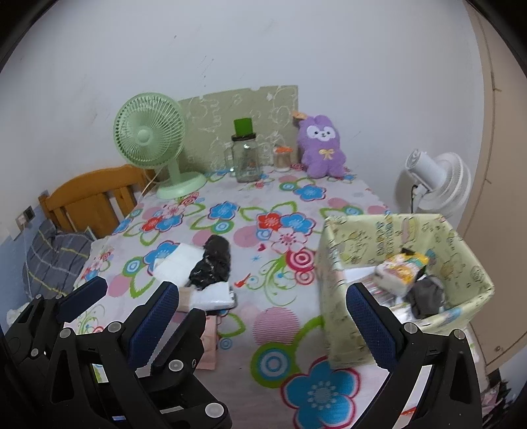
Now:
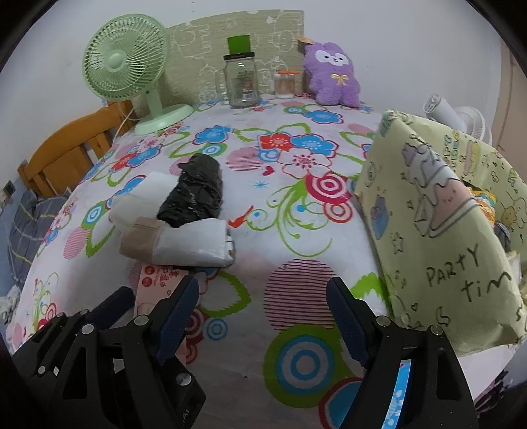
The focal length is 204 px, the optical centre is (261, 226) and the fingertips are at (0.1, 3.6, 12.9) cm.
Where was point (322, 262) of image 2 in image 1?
[289, 309]
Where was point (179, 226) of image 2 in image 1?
[203, 288]
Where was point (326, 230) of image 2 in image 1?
[294, 290]
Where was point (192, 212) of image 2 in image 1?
[211, 277]
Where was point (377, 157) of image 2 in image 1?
[321, 247]
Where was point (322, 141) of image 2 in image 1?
[304, 220]
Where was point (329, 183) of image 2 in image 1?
[301, 257]
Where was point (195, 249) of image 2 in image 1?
[213, 301]
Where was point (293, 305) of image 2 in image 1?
[270, 332]
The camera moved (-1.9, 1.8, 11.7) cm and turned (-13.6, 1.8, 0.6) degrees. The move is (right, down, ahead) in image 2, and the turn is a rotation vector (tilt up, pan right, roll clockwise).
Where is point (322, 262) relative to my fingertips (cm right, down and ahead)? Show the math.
In image 1: (289, 309)
Lens distortion: small
Corrected for the turn = (289, 309) rotated by (13.6, -1.8, -0.6) degrees = (281, 256)
Shift in x = 281 - 322 = -41 px
Pixels from centre = 281 - 261 = 20 px
Depth = (focal length · move right - pixels from centre · move ahead) / shift = (204 · (-1.9) - 20 · 11.7) / (-41) = (-387.6 - 234) / (-41) = -621.6 / (-41) = 15.2 cm
Right of the camera ≈ 4.8 cm
Down from the camera ≈ 2.8 cm
From the fingertips = (right, down, depth) - fingertips = (4.8, 2.8, 15.2) - (0.1, 3.6, 12.9) = (4.7, -0.8, 2.3) cm
Would the fingertips close on that exact spot? no
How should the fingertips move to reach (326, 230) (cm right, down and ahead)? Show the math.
In image 1: (294, 290)
Lens distortion: small
Corrected for the turn = (294, 290) rotated by (13.6, -1.8, -0.6) degrees = (287, 239)
Shift in x = 287 - 326 = -39 px
Pixels from centre = 287 - 261 = 26 px
Depth = (focal length · move right - pixels from centre · move ahead) / shift = (204 · (-1.9) - 26 · 11.7) / (-39) = (-387.6 - 304.2) / (-39) = -691.8 / (-39) = 17.7 cm
Right of the camera ≈ 5.9 cm
Down from the camera ≈ 0.4 cm
From the fingertips = (right, down, depth) - fingertips = (5.9, 0.4, 17.7) - (0.1, 3.6, 12.9) = (5.8, -3.2, 4.8) cm
Would the fingertips close on that exact spot? no
